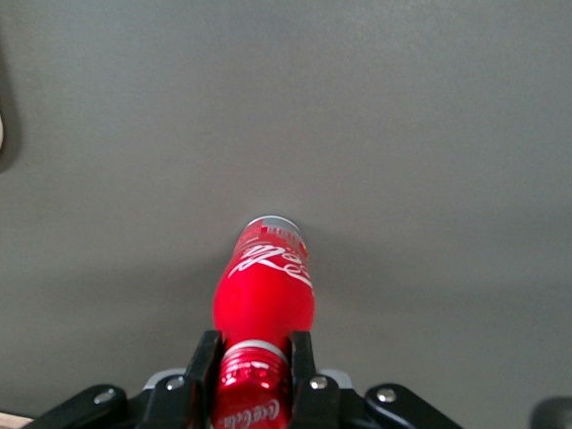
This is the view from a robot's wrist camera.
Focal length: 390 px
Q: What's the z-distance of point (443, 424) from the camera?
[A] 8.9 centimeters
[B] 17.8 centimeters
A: A
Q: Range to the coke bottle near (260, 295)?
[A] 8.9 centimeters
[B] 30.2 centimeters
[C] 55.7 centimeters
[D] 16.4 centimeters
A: D
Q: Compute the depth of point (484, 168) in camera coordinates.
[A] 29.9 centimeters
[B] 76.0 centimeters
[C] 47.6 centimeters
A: A
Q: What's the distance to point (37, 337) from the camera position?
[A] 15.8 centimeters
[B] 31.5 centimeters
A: B
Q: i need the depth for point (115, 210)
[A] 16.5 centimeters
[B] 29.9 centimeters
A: B
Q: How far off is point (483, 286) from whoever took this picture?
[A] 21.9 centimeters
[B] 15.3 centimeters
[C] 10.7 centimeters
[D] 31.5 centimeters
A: D
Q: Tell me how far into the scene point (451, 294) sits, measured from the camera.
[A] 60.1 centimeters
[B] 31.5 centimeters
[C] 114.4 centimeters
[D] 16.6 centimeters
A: B
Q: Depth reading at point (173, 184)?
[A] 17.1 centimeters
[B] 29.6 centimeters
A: B
